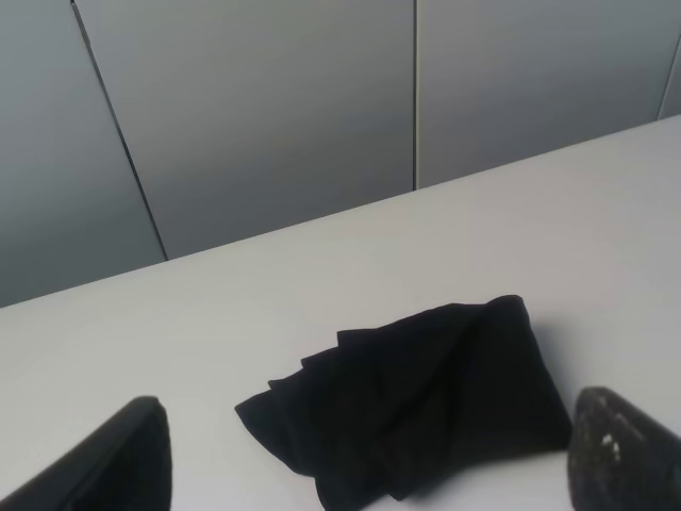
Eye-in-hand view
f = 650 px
Input: What's the range from the camera to the shirt located at column 415, row 405, in centimeters? Roughly is fine. Tell me briefly.
Output: The distance from the camera to the shirt located at column 415, row 405 is 57cm.
Input: What's the range from the camera to the surface at column 272, row 282, in centimeters? Roughly is fine. Tell me briefly.
Output: The distance from the camera to the surface at column 272, row 282 is 74cm.
Input: What's the range from the camera to the surface at column 298, row 92, in centimeters? Roughly is fine. Tell me briefly.
Output: The distance from the camera to the surface at column 298, row 92 is 85cm.
Input: What's the range from the camera to the surface at column 284, row 233, in centimeters? Roughly is fine. Tell me briefly.
Output: The distance from the camera to the surface at column 284, row 233 is 80cm.
Input: What's the range from the camera to the surface at column 463, row 350, in centimeters? Roughly is fine. Tell me briefly.
Output: The distance from the camera to the surface at column 463, row 350 is 59cm.
